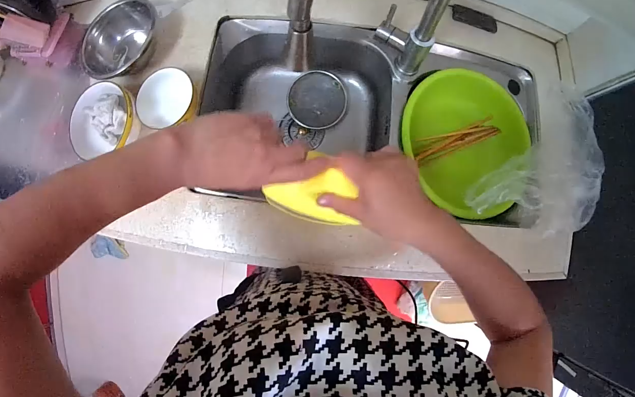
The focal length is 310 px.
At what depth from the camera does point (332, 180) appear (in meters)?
0.317

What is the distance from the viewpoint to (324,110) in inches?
29.05

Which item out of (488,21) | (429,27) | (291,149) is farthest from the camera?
(488,21)

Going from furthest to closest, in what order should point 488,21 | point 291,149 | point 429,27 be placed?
point 488,21, point 429,27, point 291,149

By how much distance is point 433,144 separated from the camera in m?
0.643

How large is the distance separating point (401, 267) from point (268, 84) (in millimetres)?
514

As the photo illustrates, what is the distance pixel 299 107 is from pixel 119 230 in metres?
0.497

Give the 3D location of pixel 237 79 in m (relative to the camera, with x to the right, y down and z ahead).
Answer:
(-0.184, -0.274, 0.672)

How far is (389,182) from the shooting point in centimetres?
28.9

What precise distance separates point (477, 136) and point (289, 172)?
1.804 ft

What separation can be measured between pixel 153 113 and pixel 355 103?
0.462 meters

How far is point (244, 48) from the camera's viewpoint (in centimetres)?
59.7

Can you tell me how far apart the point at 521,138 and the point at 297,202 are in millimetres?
576

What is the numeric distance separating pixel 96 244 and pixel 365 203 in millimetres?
1422

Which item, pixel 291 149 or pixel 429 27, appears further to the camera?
pixel 429 27

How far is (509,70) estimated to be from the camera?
58.4 centimetres

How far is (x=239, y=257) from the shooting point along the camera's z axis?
1.776 feet

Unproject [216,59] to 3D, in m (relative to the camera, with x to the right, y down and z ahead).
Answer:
(-0.203, -0.280, 0.567)

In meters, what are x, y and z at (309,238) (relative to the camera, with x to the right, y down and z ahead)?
(-0.014, 0.070, 0.548)

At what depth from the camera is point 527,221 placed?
53.3 cm

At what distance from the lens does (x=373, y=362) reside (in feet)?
0.712

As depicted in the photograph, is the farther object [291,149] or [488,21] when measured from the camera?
[488,21]
